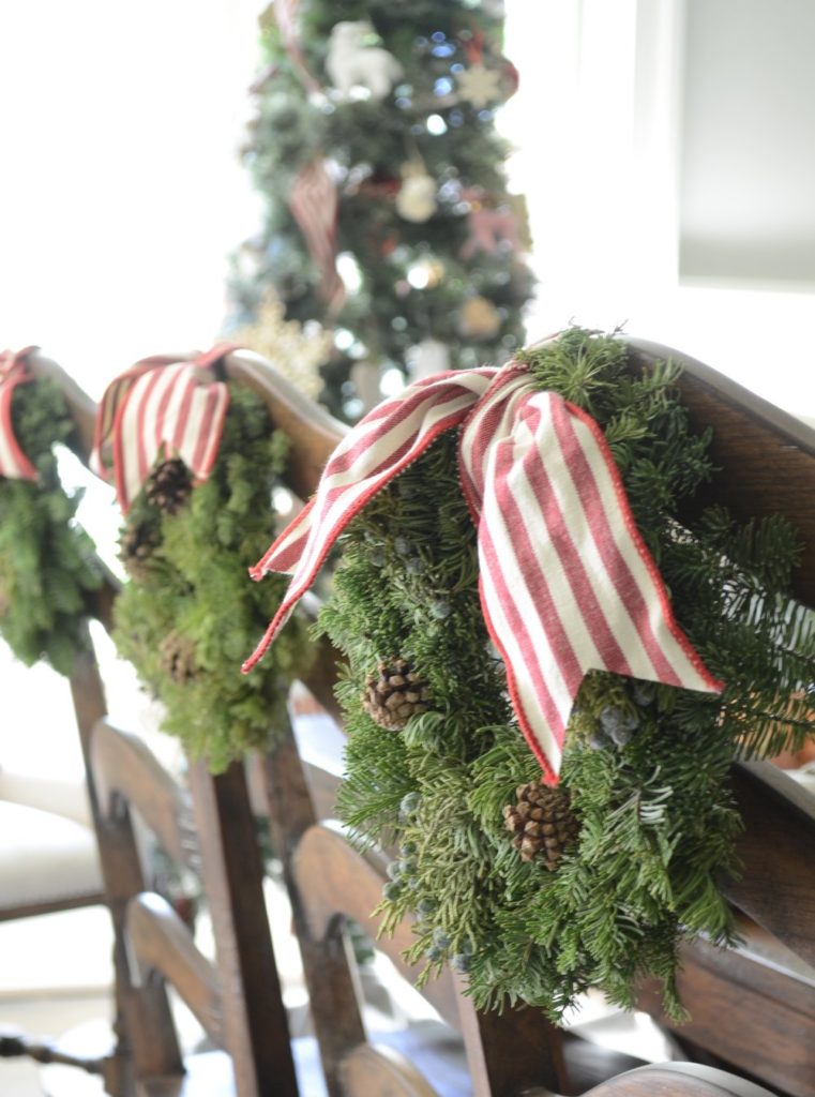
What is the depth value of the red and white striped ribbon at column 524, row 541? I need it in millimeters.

~884 millimeters

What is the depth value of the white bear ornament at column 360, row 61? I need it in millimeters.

~2839 millimeters

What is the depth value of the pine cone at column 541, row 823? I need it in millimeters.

~915 millimeters

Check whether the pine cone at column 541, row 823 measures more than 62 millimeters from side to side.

no

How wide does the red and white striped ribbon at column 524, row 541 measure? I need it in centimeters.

~19.6 centimeters

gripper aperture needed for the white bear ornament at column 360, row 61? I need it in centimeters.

~8.7 centimeters

